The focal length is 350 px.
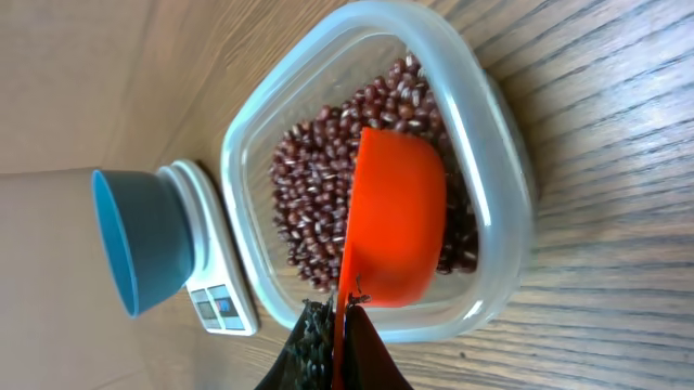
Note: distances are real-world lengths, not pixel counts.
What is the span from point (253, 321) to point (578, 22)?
0.369 meters

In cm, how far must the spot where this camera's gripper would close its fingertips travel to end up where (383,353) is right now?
2.9

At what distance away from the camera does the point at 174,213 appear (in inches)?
14.50

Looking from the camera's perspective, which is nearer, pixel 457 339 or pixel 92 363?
pixel 457 339

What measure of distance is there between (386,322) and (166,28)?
47.1 cm

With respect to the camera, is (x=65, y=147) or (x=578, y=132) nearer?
(x=578, y=132)

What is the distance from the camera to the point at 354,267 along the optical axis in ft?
0.338

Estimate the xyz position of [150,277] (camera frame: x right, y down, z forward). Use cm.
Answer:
(-18.9, 8.2, 34.1)

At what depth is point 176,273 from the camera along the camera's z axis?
36.9cm

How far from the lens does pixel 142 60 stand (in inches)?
21.32

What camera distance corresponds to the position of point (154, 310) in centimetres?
79.7

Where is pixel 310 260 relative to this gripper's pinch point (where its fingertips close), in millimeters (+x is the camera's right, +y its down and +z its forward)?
(-19, 3, 103)

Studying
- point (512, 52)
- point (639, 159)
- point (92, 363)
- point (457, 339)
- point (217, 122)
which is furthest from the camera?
point (92, 363)

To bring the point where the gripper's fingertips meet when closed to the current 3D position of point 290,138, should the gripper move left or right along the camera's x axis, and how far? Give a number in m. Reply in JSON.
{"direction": "left", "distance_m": 0.029}

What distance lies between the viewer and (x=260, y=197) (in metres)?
0.209

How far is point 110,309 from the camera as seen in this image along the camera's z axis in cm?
102.1

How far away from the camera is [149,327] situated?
894 millimetres

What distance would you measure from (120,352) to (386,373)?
125.0 centimetres

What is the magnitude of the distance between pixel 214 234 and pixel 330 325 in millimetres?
330

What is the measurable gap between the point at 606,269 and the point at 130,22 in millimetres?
595

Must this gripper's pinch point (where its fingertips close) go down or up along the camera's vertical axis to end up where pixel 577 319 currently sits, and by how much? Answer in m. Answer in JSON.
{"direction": "down", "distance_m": 0.018}

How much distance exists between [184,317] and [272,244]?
0.509m

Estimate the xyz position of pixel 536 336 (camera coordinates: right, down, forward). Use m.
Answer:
(0.089, 0.066, 0.161)

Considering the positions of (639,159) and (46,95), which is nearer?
(639,159)

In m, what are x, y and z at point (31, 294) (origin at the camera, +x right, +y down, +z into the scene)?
(-0.813, 0.262, 0.909)

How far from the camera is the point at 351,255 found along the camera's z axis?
103 millimetres

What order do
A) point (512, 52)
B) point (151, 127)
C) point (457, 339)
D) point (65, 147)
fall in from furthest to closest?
1. point (65, 147)
2. point (151, 127)
3. point (457, 339)
4. point (512, 52)
